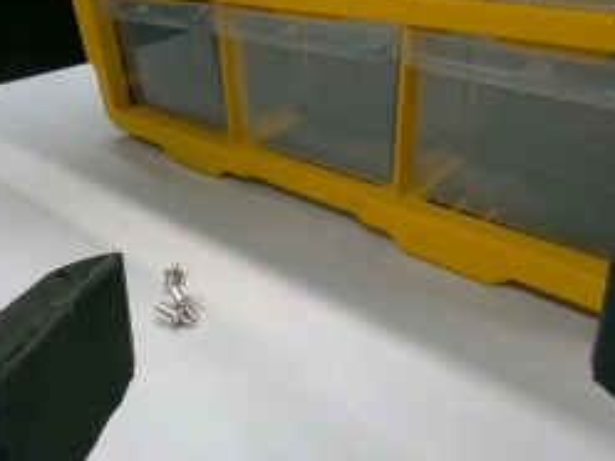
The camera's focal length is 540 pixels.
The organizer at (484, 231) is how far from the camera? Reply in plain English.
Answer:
That's 24.0 cm.
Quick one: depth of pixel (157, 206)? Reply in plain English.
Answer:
Roughly 32.2 cm.
